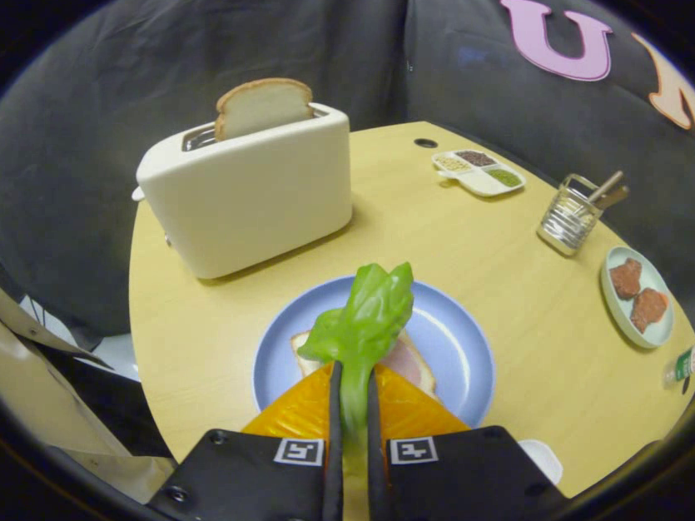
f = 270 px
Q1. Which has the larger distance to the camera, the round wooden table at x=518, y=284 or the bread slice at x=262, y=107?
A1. round wooden table

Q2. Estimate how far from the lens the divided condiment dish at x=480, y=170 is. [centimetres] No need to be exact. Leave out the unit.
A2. 44

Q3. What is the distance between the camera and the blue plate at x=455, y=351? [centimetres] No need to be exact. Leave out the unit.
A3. 22

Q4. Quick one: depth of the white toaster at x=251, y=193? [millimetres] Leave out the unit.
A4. 228

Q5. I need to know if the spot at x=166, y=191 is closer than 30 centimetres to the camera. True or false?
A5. True.

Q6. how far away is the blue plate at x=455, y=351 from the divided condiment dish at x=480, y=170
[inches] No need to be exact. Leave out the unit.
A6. 15

